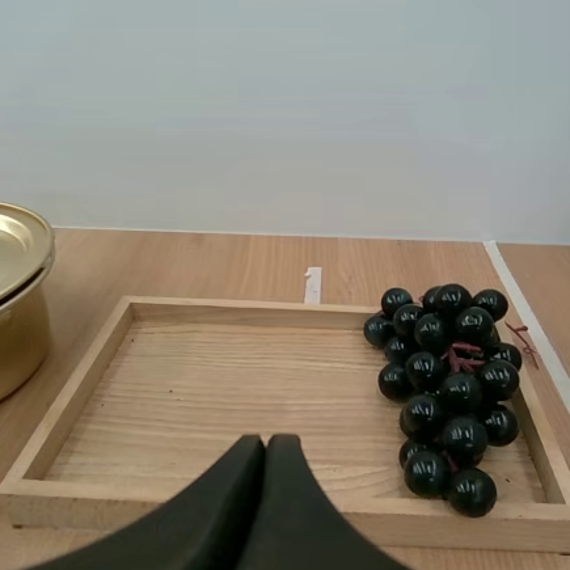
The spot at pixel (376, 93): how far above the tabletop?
5.1 inches
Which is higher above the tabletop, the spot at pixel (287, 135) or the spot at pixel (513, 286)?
the spot at pixel (287, 135)
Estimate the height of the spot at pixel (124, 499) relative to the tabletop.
0.9 inches
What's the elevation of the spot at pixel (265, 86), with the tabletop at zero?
5.1 inches
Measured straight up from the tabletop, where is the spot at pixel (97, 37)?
6.4 inches
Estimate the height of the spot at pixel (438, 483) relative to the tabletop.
1.3 inches
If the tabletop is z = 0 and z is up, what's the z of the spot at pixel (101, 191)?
1.5 inches
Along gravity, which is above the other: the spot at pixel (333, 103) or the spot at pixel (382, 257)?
the spot at pixel (333, 103)
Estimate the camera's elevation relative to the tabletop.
8.7 inches
